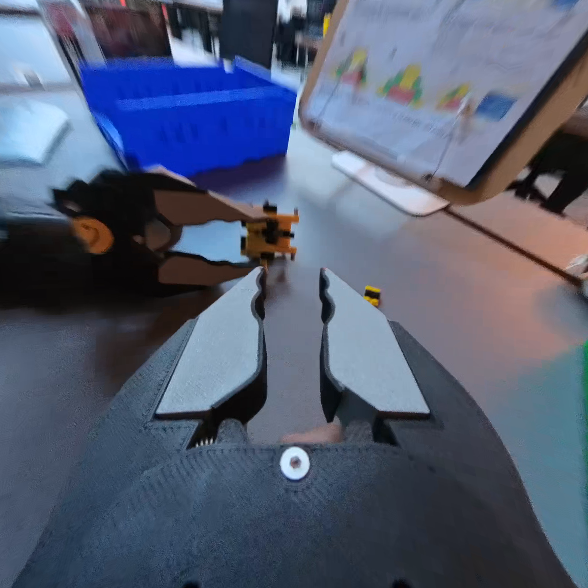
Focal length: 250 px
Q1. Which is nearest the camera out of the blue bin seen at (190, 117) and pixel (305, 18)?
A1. blue bin seen at (190, 117)

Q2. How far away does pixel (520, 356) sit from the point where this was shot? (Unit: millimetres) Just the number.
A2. 244

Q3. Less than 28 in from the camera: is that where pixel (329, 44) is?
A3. yes

